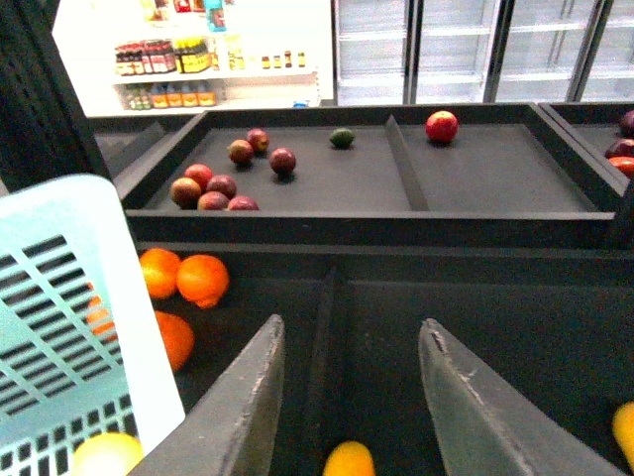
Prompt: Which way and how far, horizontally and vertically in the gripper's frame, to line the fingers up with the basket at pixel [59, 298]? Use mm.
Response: Left: 206 mm, down: 118 mm.

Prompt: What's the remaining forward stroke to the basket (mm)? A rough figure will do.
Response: 162 mm.

